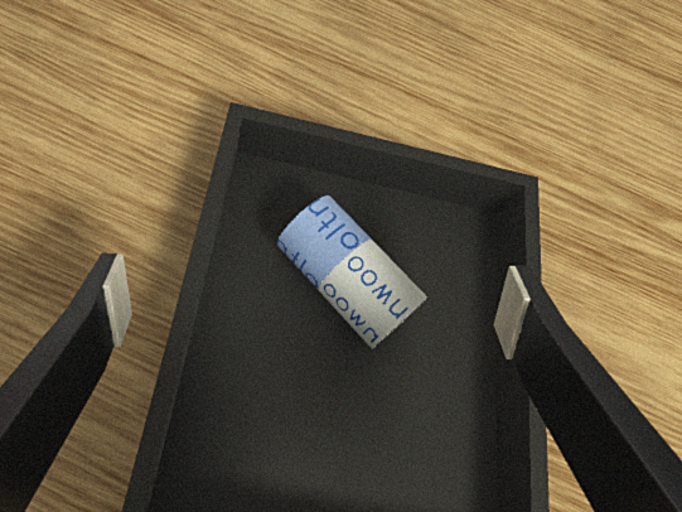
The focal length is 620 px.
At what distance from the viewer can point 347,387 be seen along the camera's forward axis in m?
0.216

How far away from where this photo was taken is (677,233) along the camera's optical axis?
0.937ft

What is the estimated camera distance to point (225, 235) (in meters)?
0.228

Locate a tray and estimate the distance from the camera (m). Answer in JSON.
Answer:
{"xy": [330, 402], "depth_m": 0.212}

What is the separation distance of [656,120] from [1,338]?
0.303 meters

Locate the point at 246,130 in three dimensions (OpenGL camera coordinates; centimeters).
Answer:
(-3.6, 4.7, -23.1)

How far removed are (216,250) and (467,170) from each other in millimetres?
99

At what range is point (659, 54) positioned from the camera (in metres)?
0.335

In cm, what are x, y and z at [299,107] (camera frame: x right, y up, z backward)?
(-1.8, 6.4, -26.4)

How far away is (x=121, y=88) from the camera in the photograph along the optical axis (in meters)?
0.247

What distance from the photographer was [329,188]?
0.248 meters

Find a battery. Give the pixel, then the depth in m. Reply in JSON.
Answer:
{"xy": [349, 270], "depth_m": 0.207}

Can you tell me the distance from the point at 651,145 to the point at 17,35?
0.950 ft

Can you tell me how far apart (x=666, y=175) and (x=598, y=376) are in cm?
19.6

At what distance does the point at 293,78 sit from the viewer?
27.0cm

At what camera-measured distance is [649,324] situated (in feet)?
0.858
